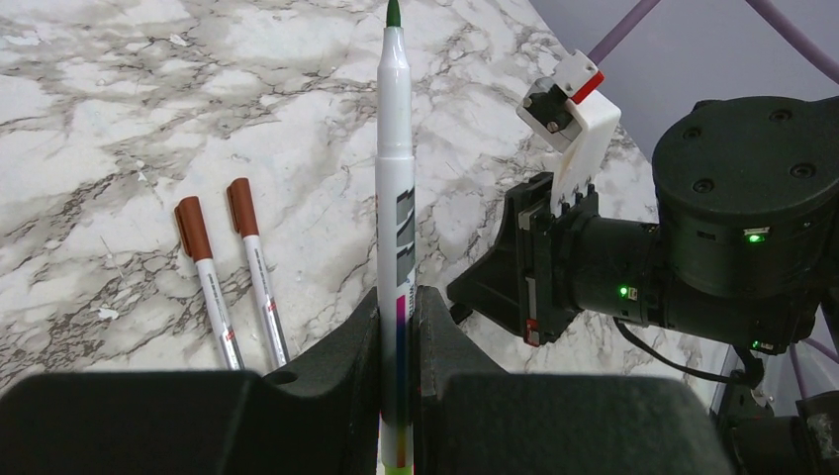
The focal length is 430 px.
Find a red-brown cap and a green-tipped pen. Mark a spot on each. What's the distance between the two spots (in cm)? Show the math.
Red-brown cap: pixel (192, 225), depth ≈ 25.6 cm
Green-tipped pen: pixel (395, 149), depth ≈ 10.3 cm
Difference in the image plane ≈ 13.3 cm
Depth difference = 25.6 - 10.3 = 15.3 cm
Straight-line distance = sqrt(difference in the image plane^2 + depth difference^2) = sqrt(13.3^2 + 15.3^2) = 20.3 cm
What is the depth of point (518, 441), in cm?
3.2
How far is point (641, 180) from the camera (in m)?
0.593
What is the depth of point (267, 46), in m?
0.352
